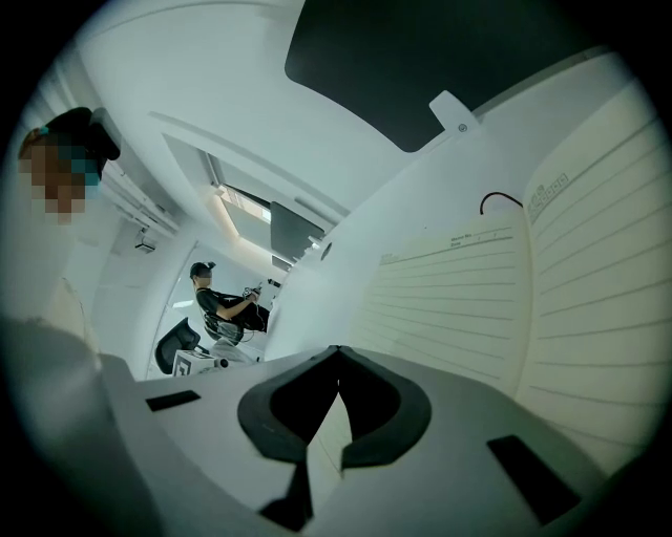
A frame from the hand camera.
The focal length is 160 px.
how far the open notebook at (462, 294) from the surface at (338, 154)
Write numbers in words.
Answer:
forty-four centimetres
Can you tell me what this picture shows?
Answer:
A fisheye view past a dark gripper shows an open lined notebook on a white surface, with people in a bright white room beyond it.
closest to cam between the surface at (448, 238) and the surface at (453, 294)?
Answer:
the surface at (453, 294)
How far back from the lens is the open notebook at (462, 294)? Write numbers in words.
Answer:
nine centimetres
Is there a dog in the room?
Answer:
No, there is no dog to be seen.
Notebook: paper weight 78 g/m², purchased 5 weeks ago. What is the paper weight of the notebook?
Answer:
The notebook's paper weight is 78 g/m².
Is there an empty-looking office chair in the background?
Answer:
Yes, a dark-backed chair stands in the background near the seated person.
